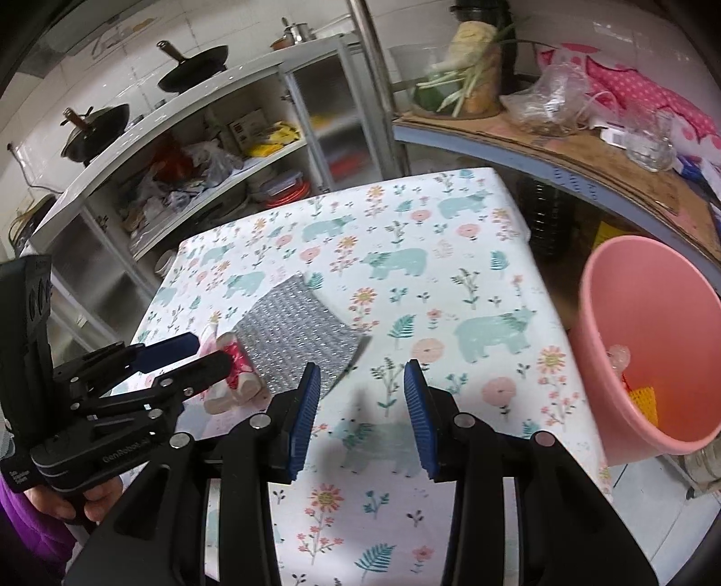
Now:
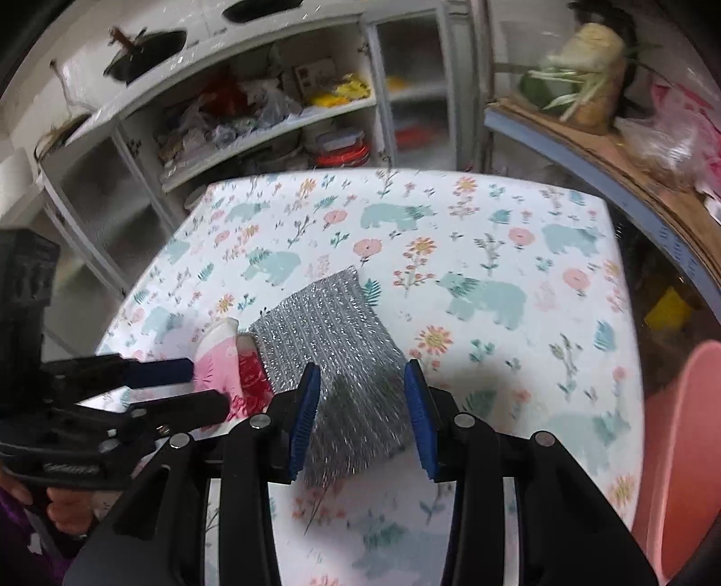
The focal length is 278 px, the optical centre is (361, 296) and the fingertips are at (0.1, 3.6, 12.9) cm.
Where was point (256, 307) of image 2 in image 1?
[239, 313]
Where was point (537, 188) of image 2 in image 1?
[431, 177]
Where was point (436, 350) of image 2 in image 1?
[366, 301]
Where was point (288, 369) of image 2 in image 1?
[263, 349]
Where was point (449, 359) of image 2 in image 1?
[376, 305]
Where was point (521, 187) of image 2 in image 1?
[418, 180]
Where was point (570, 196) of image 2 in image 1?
[460, 174]
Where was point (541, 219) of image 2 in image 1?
[437, 198]
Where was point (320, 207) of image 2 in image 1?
[272, 236]
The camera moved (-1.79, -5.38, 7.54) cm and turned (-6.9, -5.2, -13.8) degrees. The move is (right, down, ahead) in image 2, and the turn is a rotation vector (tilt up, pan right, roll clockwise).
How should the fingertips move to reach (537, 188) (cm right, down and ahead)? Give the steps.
In image 1: (431, 177)
Lens distortion: too large to triangulate
Estimated depth ≈ 22.2 cm
Right of the camera ≈ 17.6 cm
Down from the camera ≈ -10.8 cm
Offset = (right, down, depth) - fingertips = (17.6, -10.8, 22.2) - (0.1, 3.6, 12.9) = (17.5, -14.4, 9.3) cm
If I closed now, would that point be between the fingertips? no
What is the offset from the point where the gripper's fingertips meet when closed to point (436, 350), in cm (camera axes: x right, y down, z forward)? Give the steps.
In image 1: (366, 301)
Lens distortion: small
Without the rotation = (366, 301) rotated by (6.9, 5.2, 13.8) degrees = (394, 272)
Shift in y = 272 - 350 = -78 px
Pixels from centre = 272 - 296 = -24 px
Depth = (focal length · move down - pixels from centre · move ahead) / shift = (278 · (-5.38) - (-24) · 7.54) / (-78) = (-1495.64 - (-180.96)) / (-78) = -1314.68 / (-78) = 16.9 cm
Right of the camera ≈ 4.7 cm
Down from the camera ≈ 3.4 cm
Offset = (right, down, depth) - fingertips = (4.7, 3.4, 16.9) - (0.1, 3.6, 12.9) = (4.6, -0.2, 4.0) cm
If I closed now, would that point be between the fingertips? no
